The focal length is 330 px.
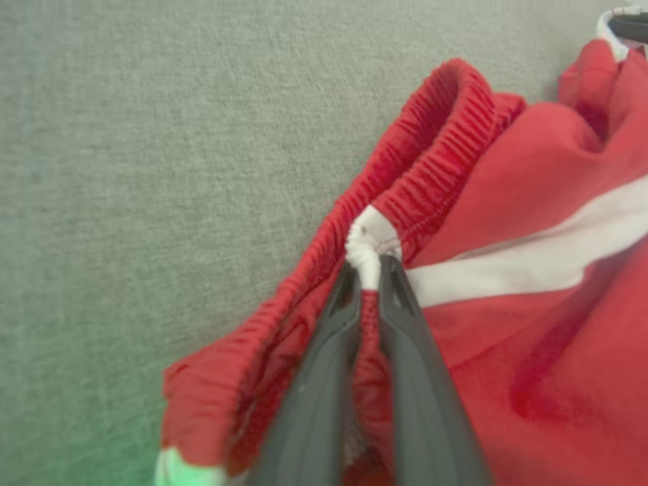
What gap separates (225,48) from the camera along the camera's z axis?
0.432ft

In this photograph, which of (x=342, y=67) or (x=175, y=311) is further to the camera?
(x=342, y=67)

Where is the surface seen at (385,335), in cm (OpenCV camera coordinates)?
(1.5, 2.2, 7.7)

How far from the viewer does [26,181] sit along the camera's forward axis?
9.6cm

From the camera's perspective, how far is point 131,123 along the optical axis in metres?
0.110

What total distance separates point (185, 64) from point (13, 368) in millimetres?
105

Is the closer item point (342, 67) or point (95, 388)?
point (95, 388)

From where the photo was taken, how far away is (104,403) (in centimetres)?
8.1

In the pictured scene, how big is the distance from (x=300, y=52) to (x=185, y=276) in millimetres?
104

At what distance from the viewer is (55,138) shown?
103 mm

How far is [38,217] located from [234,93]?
2.79 inches

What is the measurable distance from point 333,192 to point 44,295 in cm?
8.5

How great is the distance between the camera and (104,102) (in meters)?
0.111

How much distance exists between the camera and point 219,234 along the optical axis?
0.102 meters

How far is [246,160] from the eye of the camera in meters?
0.114

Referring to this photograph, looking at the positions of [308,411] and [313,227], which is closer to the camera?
[308,411]

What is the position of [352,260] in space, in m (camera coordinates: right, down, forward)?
(0.009, 0.005, 0.096)
